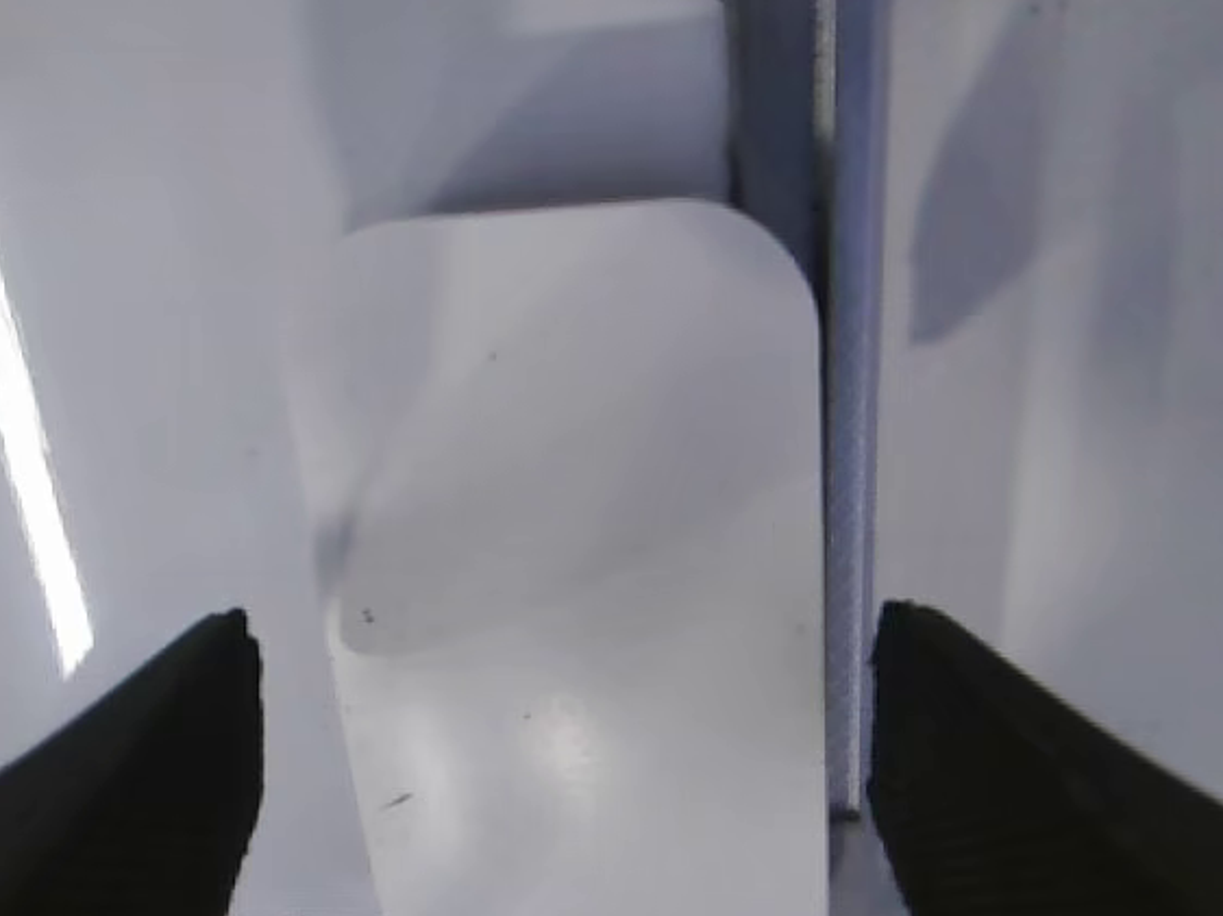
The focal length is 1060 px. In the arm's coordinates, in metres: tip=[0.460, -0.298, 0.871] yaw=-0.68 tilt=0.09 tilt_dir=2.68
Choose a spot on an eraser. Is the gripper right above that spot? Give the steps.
Eraser: pixel (575, 599)
Going straight down, the gripper lands at: (566, 622)
Gap right in the picture ≈ 0.002 m
Gap up in the picture ≈ 0.003 m
Picture right, in the arm's axes = (cos(yaw), sin(yaw)) = (cos(-0.68), sin(-0.68)) = (0.778, -0.629)
Picture up, in the arm's axes = (-sin(yaw), cos(yaw)) = (0.629, 0.778)
Move = gap right · picture right + gap up · picture up = 0.002 · (0.778, -0.629) + 0.003 · (0.629, 0.778) = (0.003, 0.001) m
Goal = tip + move = (0.460, -0.298) + (0.003, 0.001) = (0.463, -0.297) m
Distance to move = √(0.003² + 0.001²) = 0.003 m
Lined up (within 0.02 m)? 0.003 < 0.02, so yes
